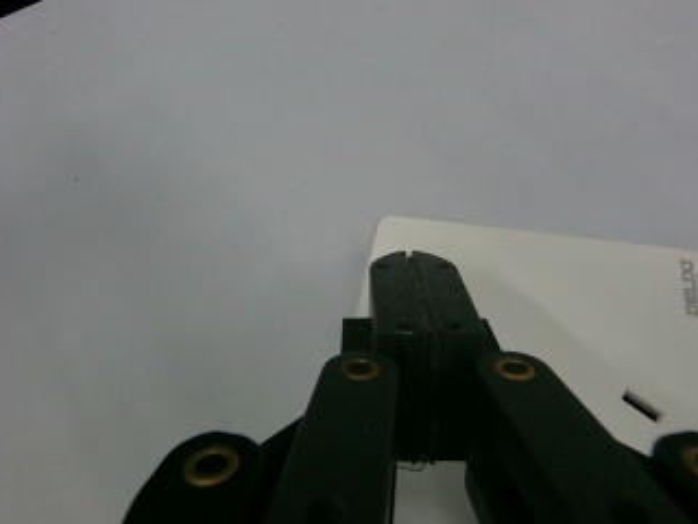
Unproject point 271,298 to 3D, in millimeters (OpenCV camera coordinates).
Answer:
(-24, 11, 151)

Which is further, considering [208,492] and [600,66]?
[600,66]

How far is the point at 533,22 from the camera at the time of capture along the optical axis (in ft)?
0.656

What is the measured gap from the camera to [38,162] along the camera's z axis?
19.9cm

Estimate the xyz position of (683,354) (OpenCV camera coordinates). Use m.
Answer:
(0.074, 0.021, 0.101)

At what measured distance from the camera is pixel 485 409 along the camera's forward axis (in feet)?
0.218

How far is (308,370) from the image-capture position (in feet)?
0.452

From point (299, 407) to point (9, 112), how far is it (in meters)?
0.195

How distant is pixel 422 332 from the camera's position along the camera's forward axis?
7.6cm

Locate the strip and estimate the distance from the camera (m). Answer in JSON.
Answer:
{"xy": [642, 407], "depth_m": 0.097}

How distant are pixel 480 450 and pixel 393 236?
6.7 cm

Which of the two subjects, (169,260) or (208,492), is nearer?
(208,492)

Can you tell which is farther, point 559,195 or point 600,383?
point 559,195

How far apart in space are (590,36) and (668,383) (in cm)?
15.4

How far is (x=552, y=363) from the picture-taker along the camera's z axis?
0.343 feet

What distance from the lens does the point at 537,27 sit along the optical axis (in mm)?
198

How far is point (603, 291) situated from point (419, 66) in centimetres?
12.6

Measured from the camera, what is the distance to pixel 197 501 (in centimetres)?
5.1
